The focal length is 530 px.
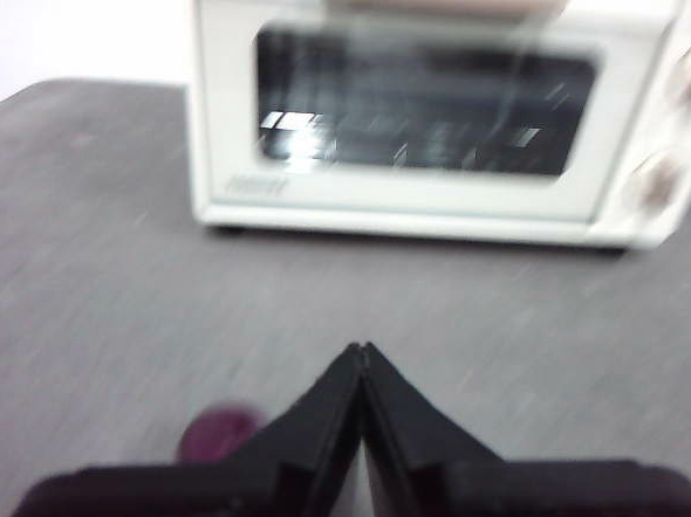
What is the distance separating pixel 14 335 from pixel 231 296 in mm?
125

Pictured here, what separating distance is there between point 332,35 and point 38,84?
1.806 ft

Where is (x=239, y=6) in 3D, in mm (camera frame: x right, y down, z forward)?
(-62, -147, 312)

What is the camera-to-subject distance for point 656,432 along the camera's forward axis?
287mm

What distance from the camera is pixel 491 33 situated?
324 millimetres

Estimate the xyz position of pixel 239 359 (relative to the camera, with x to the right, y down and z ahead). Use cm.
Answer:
(-6.1, 5.9, 31.1)

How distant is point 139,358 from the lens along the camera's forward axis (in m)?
0.308

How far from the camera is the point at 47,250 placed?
1.279ft

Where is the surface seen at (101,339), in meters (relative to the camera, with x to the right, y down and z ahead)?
(-0.143, 0.048, 0.318)

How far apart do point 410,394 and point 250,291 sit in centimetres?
27.5

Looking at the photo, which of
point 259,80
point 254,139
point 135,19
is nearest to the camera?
point 259,80

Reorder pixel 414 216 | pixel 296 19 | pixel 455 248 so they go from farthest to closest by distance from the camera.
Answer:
pixel 455 248, pixel 414 216, pixel 296 19

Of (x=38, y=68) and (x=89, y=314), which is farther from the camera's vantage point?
(x=38, y=68)

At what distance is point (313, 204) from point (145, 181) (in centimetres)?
19.1

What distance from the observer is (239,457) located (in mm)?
81

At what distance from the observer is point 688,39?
32.4cm

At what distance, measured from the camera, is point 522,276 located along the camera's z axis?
0.403 metres

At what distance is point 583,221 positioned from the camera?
1.323 feet

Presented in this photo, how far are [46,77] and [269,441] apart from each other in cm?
80.8

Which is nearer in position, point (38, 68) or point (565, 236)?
point (565, 236)

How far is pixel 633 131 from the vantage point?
360 millimetres

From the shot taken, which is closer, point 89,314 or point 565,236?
point 89,314

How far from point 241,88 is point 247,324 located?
0.150m
